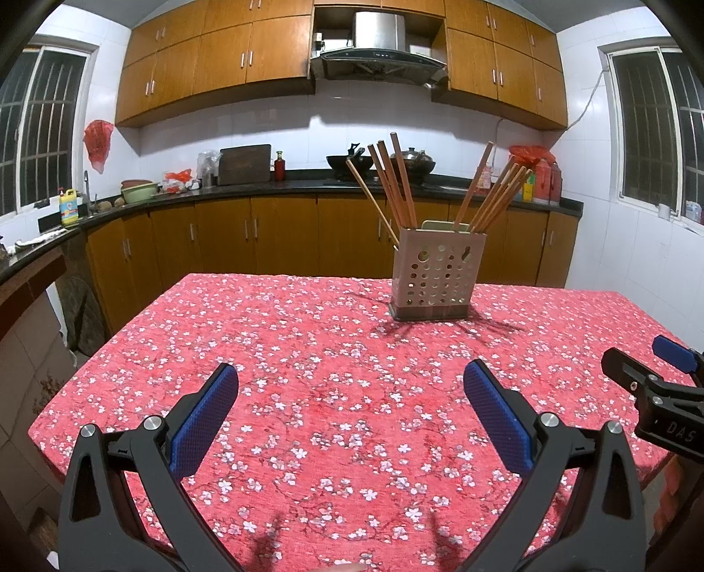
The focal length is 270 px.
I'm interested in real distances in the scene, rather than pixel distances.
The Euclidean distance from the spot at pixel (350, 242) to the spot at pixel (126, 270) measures one hundred thirty-seven centimetres.
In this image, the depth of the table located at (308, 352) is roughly thirty-three centimetres.
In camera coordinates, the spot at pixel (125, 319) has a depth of one hundred nineteen centimetres.
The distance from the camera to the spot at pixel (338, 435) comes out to twenty-two centimetres.
